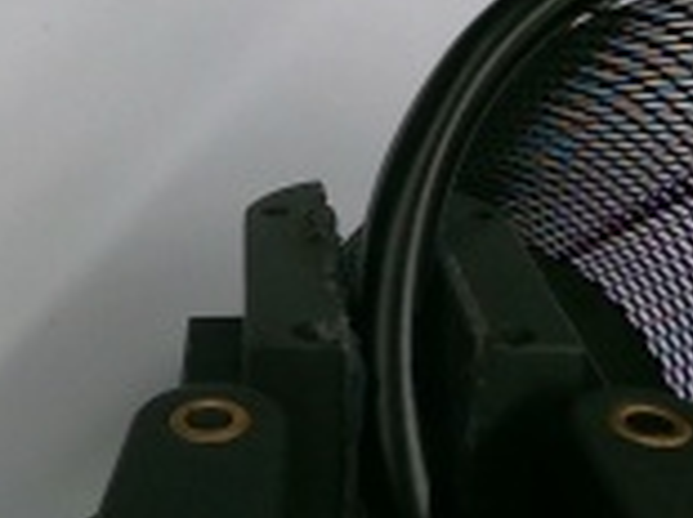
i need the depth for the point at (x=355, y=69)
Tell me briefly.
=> Approximately 229 millimeters.
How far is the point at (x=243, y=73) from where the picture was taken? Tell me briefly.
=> 222 millimeters or so.
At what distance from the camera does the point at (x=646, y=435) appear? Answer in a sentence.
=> It's 74 millimeters away.
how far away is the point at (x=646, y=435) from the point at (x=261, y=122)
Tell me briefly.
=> Just about 157 millimeters.
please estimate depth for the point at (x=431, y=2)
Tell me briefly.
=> 239 millimeters.
